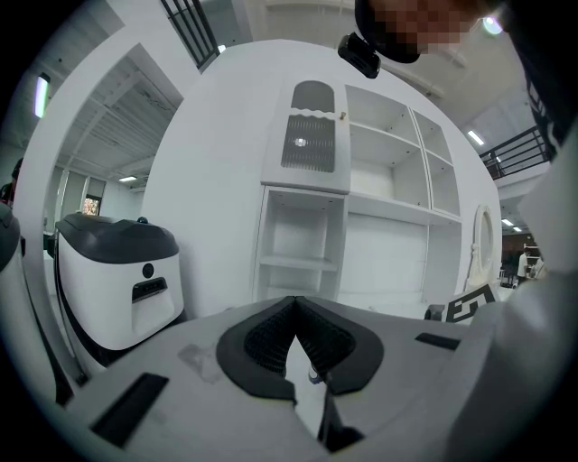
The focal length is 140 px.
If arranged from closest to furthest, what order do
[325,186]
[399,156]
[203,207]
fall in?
[325,186]
[399,156]
[203,207]

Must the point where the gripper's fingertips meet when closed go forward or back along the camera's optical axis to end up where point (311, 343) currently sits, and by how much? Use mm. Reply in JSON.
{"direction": "back", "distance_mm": 26}

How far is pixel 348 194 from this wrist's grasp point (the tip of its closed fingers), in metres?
0.40

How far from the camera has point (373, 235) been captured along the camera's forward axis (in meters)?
0.66

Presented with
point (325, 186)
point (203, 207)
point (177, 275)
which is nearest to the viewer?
point (325, 186)

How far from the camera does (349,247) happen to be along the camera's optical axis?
2.178 ft

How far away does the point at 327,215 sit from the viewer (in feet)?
2.12

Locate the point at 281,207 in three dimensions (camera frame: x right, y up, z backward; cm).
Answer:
(-5.4, 11.6, -68.3)

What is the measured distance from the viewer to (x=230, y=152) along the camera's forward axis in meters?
0.71

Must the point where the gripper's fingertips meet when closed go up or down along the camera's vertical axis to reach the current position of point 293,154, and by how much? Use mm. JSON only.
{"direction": "up", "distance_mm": 308}

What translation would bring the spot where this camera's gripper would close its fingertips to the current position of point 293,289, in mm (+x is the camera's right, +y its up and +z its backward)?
(1, -239, -539)

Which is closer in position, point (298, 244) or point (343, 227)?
point (343, 227)

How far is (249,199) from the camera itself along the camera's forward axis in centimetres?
69.0

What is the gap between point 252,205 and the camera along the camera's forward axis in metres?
0.69

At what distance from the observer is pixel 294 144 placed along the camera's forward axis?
1.391ft

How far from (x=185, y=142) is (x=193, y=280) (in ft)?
3.17

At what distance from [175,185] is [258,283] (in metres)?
0.88

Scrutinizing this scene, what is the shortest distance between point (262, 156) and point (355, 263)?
767 mm

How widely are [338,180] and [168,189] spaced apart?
41.48 inches

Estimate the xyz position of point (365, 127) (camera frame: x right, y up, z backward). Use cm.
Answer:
(29.8, 42.1, -43.8)

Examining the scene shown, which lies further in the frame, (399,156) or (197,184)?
(197,184)

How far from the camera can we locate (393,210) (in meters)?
0.50

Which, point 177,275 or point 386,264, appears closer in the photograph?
point 177,275

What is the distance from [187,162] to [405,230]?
4.696 ft

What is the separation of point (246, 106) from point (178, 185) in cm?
70.7

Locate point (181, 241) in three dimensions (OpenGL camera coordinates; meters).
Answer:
(-0.675, -0.065, -0.704)

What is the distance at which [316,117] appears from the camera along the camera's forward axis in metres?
0.43
